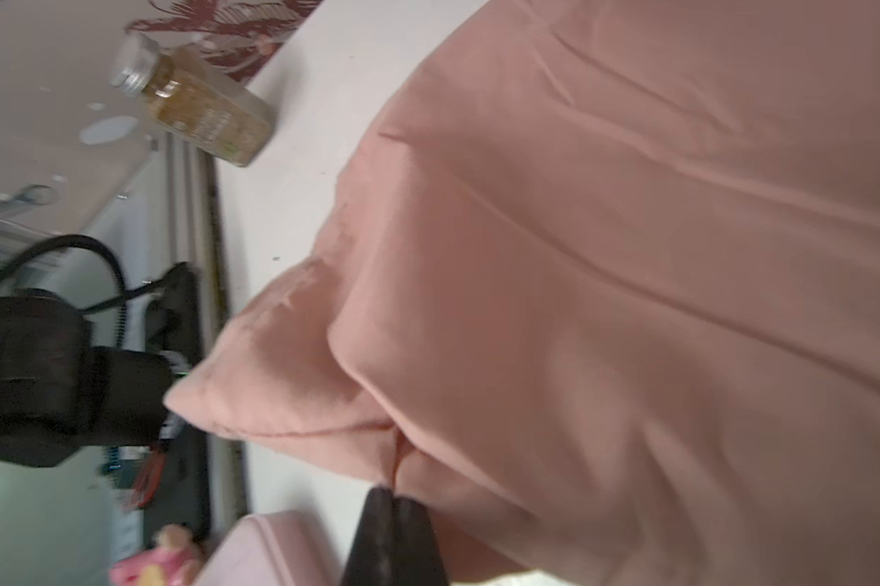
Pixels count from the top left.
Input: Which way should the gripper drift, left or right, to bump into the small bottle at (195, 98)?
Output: left
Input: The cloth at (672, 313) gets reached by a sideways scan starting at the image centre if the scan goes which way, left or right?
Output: right
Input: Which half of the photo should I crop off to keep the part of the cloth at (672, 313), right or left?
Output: left
